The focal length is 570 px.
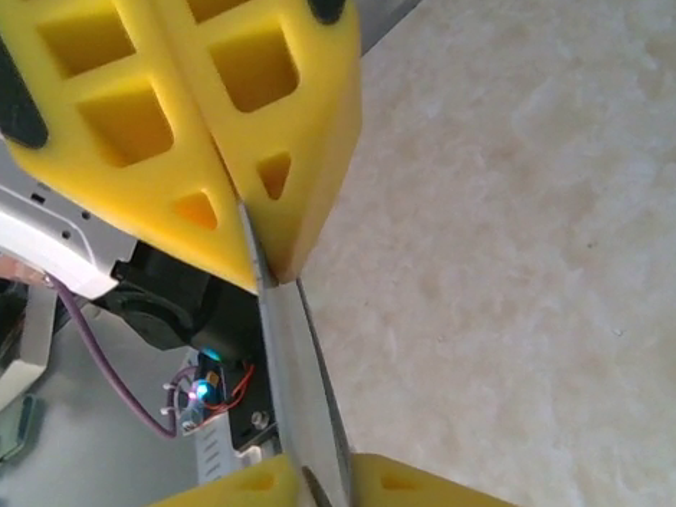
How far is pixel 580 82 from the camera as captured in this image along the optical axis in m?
0.401

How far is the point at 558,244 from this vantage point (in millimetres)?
345

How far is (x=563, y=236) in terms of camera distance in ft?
1.134

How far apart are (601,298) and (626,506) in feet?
0.353

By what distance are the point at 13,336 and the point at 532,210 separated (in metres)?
0.712

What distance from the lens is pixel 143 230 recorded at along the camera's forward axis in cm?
8.2

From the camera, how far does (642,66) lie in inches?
14.67

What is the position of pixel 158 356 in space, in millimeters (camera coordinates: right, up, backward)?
(-188, -109, -587)

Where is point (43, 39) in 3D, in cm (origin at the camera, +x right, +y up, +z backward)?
(-4.0, 2.9, -7.6)

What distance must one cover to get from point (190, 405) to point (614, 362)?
342mm

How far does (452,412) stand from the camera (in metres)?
0.333

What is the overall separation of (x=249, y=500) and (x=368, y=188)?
0.435 metres

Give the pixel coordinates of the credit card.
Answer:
[297, 392]

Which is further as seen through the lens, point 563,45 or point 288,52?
point 563,45

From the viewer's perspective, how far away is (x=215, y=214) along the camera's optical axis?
83mm

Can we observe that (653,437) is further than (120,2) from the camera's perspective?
Yes

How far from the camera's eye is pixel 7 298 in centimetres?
77.6

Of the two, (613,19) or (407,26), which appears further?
(407,26)
